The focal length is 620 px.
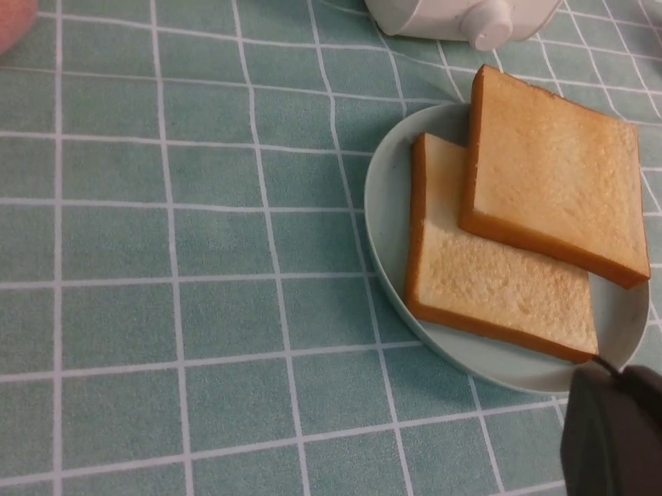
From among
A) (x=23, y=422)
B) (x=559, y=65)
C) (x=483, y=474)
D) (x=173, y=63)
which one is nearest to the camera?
(x=23, y=422)

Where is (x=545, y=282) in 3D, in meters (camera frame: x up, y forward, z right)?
(-0.020, 0.343, 0.120)

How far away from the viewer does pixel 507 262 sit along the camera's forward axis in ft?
1.117

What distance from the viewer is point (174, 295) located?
289mm

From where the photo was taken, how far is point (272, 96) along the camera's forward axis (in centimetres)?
36.3

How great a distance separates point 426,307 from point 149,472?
14.6cm

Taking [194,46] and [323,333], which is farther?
[194,46]

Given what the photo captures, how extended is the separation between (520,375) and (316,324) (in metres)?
0.114

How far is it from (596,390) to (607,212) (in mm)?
291

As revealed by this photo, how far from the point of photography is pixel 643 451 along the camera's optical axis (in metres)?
0.086

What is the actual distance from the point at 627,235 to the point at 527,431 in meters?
0.132

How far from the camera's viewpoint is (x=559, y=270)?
35.0 cm

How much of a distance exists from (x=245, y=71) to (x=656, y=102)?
35.5 centimetres

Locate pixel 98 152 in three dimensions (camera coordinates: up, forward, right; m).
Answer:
(0.046, 0.309, -0.112)

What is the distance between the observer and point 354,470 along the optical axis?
279 mm

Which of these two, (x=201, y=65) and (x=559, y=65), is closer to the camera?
(x=201, y=65)

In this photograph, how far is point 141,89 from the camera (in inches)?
13.18

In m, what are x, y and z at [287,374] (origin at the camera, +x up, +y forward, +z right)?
(-0.059, 0.290, -0.020)

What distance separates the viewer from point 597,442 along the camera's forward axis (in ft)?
0.303

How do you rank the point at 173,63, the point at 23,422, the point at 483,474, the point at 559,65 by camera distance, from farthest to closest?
the point at 559,65 > the point at 173,63 > the point at 483,474 > the point at 23,422

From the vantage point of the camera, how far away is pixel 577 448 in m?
0.105

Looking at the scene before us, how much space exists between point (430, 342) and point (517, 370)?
57mm

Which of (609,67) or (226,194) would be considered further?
(609,67)
